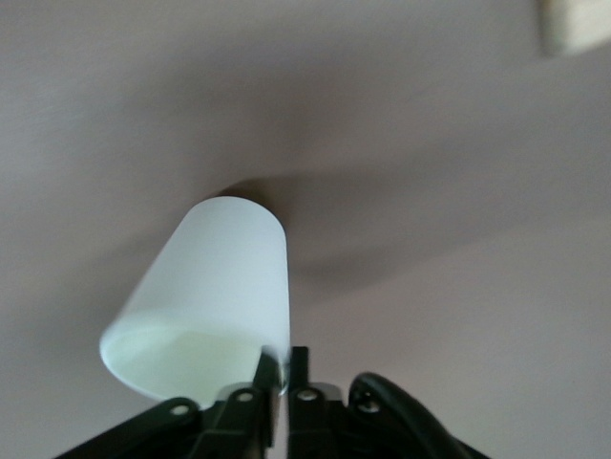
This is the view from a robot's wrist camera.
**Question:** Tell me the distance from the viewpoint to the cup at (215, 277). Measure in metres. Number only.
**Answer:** 0.143

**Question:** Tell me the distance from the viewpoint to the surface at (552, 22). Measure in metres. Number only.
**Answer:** 0.149

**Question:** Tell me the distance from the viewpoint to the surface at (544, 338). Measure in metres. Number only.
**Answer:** 0.240

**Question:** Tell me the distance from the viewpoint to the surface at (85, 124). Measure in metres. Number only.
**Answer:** 0.185

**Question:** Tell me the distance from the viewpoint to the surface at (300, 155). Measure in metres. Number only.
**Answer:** 0.187

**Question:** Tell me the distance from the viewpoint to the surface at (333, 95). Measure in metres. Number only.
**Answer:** 0.172

